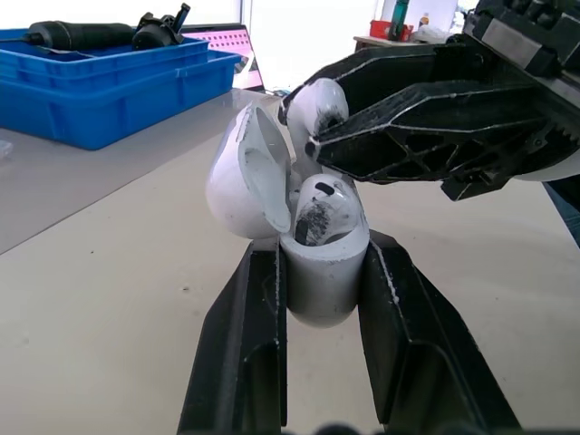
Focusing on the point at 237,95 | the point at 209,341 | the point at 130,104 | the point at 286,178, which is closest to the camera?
the point at 209,341

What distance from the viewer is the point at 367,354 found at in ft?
0.252

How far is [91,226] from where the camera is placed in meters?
0.254

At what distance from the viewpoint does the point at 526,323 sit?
220 millimetres

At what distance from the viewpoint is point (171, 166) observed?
1.160 ft

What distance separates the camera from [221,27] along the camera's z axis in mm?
1037

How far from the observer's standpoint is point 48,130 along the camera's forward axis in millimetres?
359

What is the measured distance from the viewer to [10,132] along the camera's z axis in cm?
37.2

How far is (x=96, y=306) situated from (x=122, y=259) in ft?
0.135

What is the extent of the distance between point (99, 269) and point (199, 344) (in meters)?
0.188

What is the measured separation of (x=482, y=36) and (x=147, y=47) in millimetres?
477

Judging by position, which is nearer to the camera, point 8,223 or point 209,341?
point 209,341

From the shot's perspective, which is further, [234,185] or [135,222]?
[135,222]

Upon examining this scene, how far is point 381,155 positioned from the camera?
0.092 m

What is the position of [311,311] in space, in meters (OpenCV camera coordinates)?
(0.005, 0.021, 0.081)

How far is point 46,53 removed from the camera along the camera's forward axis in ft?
1.410

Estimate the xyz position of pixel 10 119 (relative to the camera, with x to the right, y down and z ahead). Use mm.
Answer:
(-293, -103, 366)

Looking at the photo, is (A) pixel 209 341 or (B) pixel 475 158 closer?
(A) pixel 209 341

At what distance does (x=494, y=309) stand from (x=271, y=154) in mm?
208

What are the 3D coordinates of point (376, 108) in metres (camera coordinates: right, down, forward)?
(0.022, -0.028, 0.091)

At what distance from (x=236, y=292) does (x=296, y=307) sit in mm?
21

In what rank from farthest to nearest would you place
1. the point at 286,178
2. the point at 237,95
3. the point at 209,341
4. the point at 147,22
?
the point at 237,95, the point at 147,22, the point at 286,178, the point at 209,341

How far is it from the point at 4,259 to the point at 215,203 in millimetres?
217
